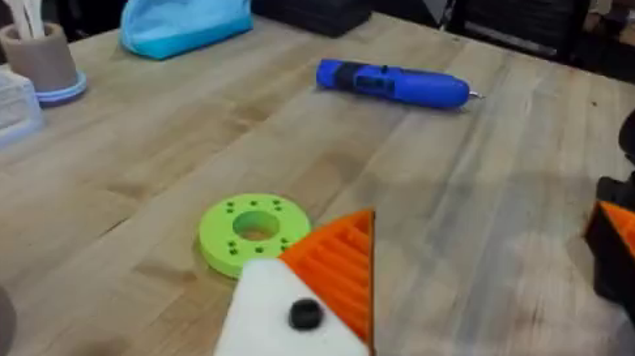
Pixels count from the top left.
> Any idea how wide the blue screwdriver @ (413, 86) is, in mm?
The blue screwdriver @ (413, 86): about 42 mm.
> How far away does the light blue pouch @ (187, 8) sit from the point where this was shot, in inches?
26.1 in from the camera.
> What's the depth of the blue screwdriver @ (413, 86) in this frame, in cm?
It's 61.6 cm away.
